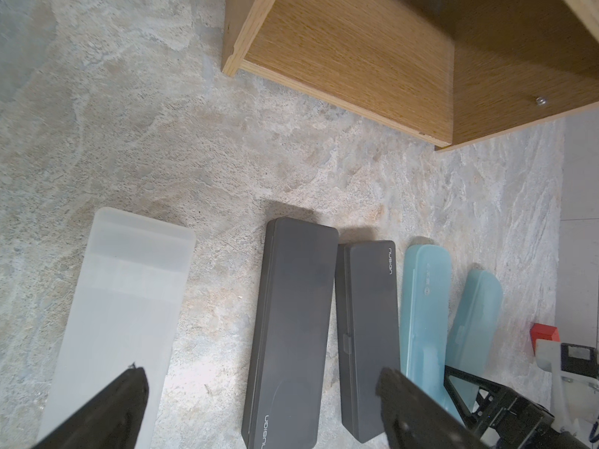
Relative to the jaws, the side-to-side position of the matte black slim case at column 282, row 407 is 1.4 centimeters right.
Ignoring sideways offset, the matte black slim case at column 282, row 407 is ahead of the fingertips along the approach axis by 6.7 centimeters.
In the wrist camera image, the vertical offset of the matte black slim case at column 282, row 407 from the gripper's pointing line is 13.7 centimeters down.
